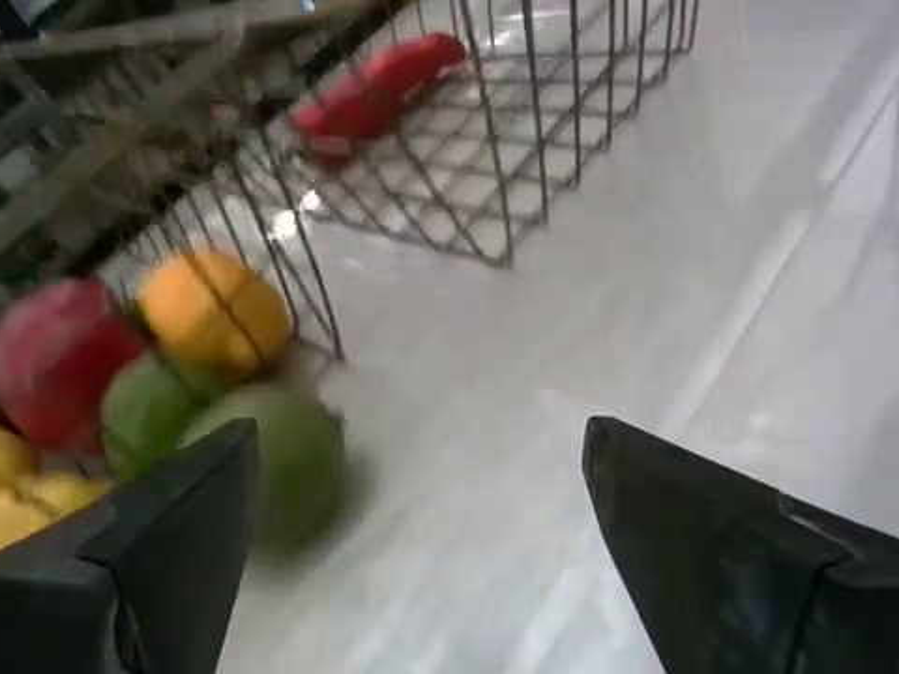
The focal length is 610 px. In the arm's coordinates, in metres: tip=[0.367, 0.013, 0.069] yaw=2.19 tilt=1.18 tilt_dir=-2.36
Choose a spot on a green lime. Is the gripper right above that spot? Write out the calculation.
Green lime: at (294, 450)
Going straight down, the gripper lands at: (510, 611)
Gap right in the image ≈ -0.051 m
Gap up in the image ≈ 0.041 m
Image right, in the arm's axes = (cos(yaw), sin(yaw)) = (cos(2.19), sin(2.19)) = (-0.580, 0.814)
Image up, in the arm's axes = (-sin(yaw), cos(yaw)) = (-0.814, -0.580)
Move = gap right × image right + gap up × image up = -0.051 × (-0.580, 0.814) + 0.041 × (-0.814, -0.580) = (-0.004, -0.065) m
Goal = tip + move = (0.367, 0.013) + (-0.004, -0.065) = (0.363, -0.052) m
Distance to move = √((-0.004)² + (-0.065)²) = 0.065 m
Lined up (within 0.02 m)? 0.065 ≥ 0.02, so no
